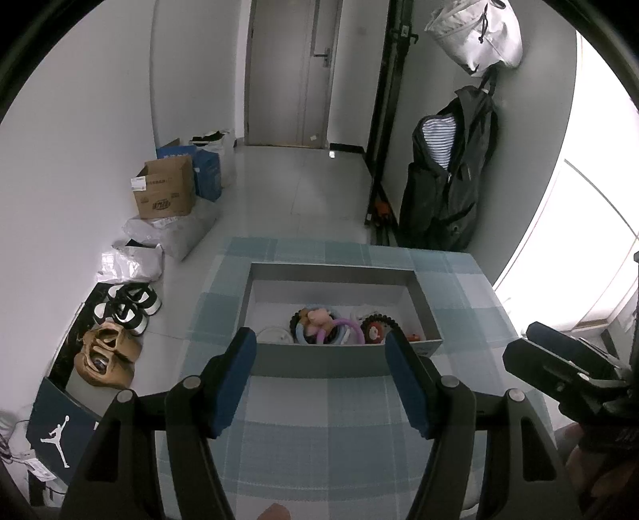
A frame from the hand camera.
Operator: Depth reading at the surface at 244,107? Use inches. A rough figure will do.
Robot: 76
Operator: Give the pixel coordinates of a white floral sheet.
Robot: No white floral sheet in this image
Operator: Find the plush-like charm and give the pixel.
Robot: 318,316
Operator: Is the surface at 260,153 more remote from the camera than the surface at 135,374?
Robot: Yep
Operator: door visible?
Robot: Yep
